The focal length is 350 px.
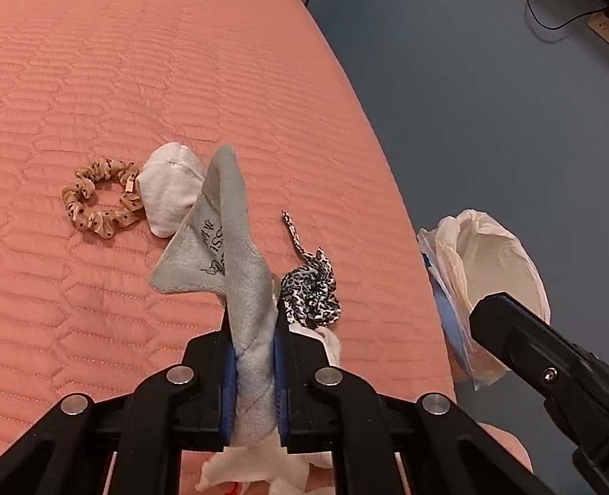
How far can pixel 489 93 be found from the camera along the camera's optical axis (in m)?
0.791

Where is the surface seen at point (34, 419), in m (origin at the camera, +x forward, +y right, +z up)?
(0.152, -0.167, -0.117)

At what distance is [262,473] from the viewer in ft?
0.608

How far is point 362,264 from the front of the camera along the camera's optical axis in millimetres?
341

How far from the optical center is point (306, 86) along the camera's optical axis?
47.8cm

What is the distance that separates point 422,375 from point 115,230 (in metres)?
0.304

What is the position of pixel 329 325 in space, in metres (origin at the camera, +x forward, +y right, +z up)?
(0.288, 0.022, -0.066)

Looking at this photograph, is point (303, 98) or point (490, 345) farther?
point (303, 98)

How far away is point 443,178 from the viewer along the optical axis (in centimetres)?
97.0

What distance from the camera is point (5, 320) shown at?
0.557ft

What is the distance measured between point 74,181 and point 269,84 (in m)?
0.298

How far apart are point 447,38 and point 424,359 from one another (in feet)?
3.323

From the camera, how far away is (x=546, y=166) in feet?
2.173

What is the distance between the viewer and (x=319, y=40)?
0.619m

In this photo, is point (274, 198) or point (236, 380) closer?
point (236, 380)

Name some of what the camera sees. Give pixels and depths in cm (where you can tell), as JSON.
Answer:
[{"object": "pink bed", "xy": [25, 134], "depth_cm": 24.2}, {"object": "grey drawstring pouch", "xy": [217, 241]}]

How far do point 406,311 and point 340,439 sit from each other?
0.956ft

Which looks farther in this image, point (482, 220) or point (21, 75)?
point (482, 220)
